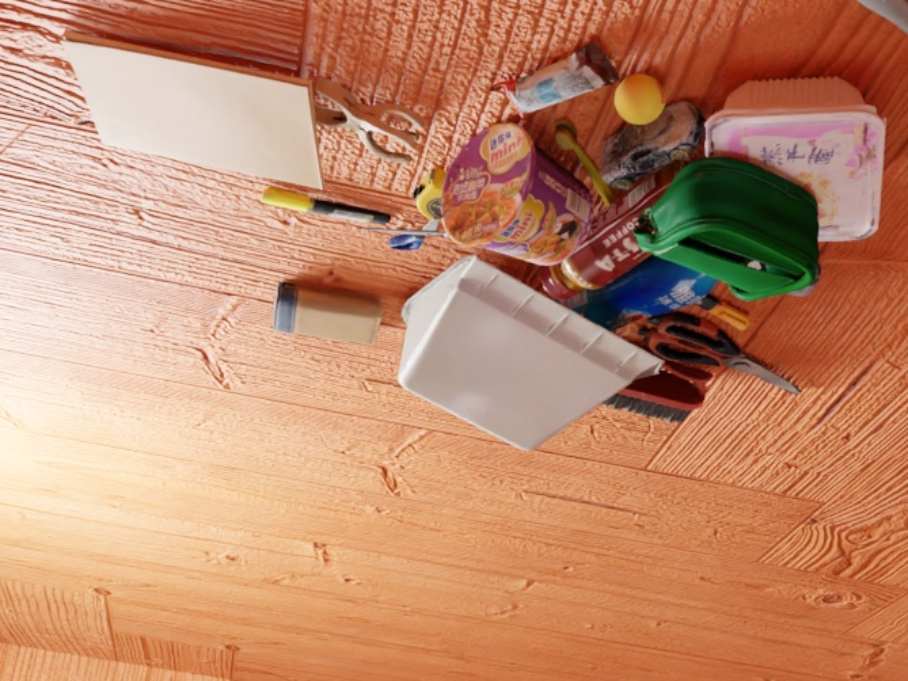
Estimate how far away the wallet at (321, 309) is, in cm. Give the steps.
Edges: (274, 306), (380, 324)
Real size across the line of sight ≈ 11.6 cm
Size in the image = sqrt((380 - 274)^2 + (324 - 306)^2) = 108 px
Focal length ≈ 1250 px
Distance = focal length * real size / size in the image = 1250 * 11.6 / 108 = 134.3 cm
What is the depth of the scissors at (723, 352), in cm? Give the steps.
Edges: (640, 345), (798, 387)
Real size across the line of sight ≈ 17.8 cm
Size in the image = sqrt((798 - 640)^2 + (387 - 345)^2) = 163 px
Distance = focal length * real size / size in the image = 1250 * 17.8 / 163 = 136.5 cm
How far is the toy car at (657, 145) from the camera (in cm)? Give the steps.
Edges: (599, 170), (703, 119)
Real size across the line of sight ≈ 9.6 cm
Size in the image = sqrt((703 - 599)^2 + (170 - 119)^2) = 116 px
Distance = focal length * real size / size in the image = 1250 * 9.6 / 116 = 103.4 cm
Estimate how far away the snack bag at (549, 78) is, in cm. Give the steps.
Edges: (511, 102), (610, 59)
Real size across the line of sight ≈ 8.7 cm
Size in the image = sqrt((610 - 511)^2 + (102 - 59)^2) = 108 px
Distance = focal length * real size / size in the image = 1250 * 8.7 / 108 = 100.7 cm
